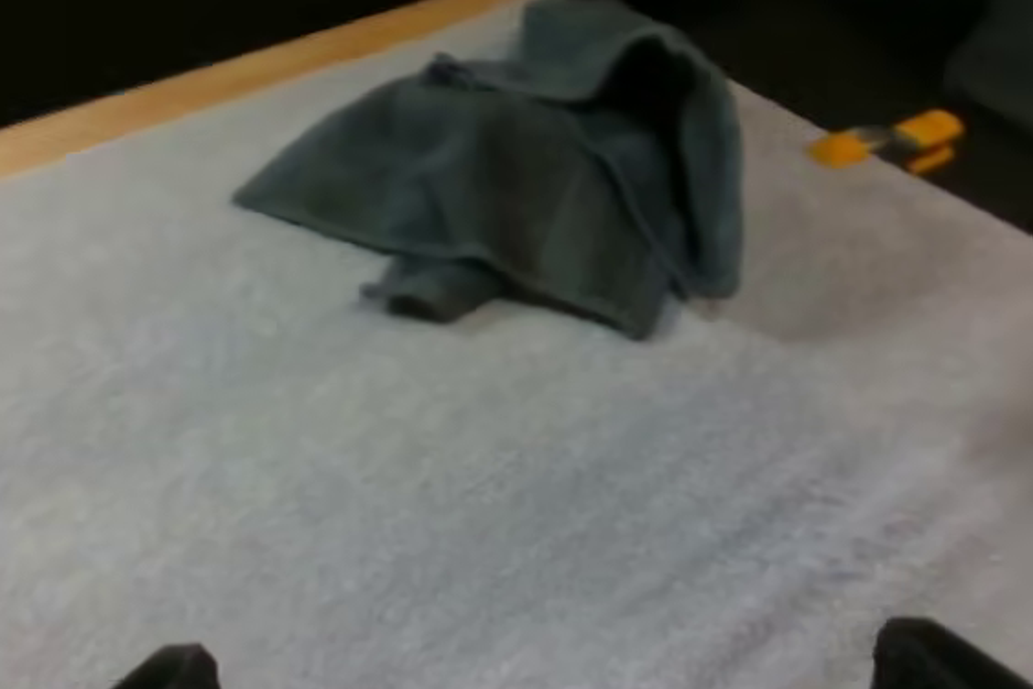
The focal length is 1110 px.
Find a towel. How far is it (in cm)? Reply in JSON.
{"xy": [532, 162], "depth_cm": 62.0}
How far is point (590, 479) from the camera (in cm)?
50.7
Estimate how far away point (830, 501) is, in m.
0.509
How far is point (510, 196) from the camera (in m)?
0.610
